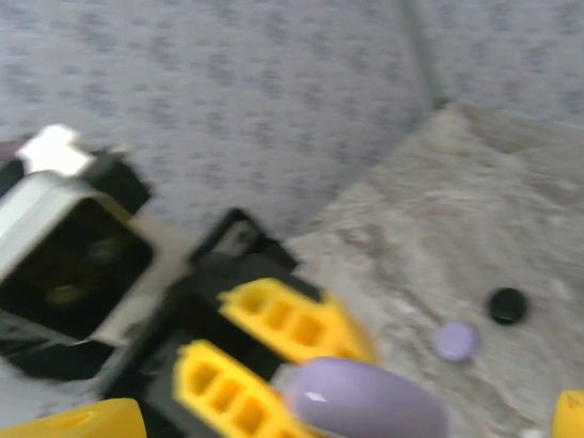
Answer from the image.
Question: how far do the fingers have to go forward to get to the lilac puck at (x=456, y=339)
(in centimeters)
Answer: Close to 33.5 cm.

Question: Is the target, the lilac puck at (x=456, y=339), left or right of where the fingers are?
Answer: Looks like right.

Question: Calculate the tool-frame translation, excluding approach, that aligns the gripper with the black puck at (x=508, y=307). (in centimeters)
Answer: Move the gripper 19.6 cm right and 19.1 cm down.

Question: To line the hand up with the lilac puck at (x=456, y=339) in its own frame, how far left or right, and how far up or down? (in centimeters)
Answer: Move 13.5 cm right and 22.7 cm down.

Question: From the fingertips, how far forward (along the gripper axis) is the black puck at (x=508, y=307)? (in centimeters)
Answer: I'd say 34.8 cm.

